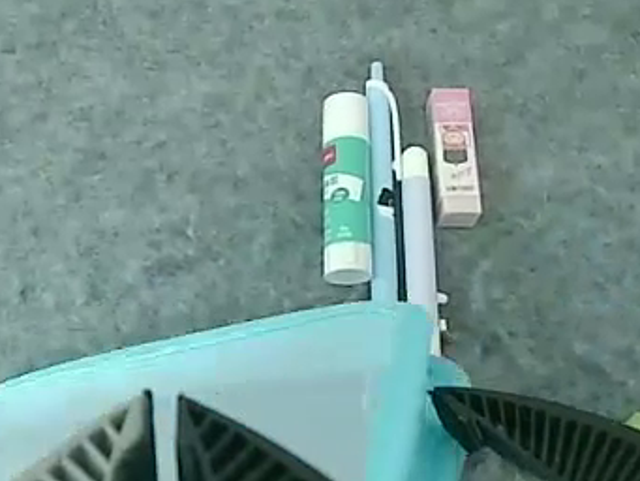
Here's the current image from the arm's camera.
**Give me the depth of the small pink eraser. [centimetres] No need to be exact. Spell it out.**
Thirty-seven centimetres

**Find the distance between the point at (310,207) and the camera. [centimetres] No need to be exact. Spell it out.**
Thirty-seven centimetres

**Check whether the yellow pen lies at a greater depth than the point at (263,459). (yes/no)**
Can't see any yellow pen

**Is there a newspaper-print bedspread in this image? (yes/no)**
No

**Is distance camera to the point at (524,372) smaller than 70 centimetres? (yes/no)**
Yes

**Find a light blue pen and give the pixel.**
(380,164)

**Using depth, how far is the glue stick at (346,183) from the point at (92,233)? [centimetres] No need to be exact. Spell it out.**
Eleven centimetres

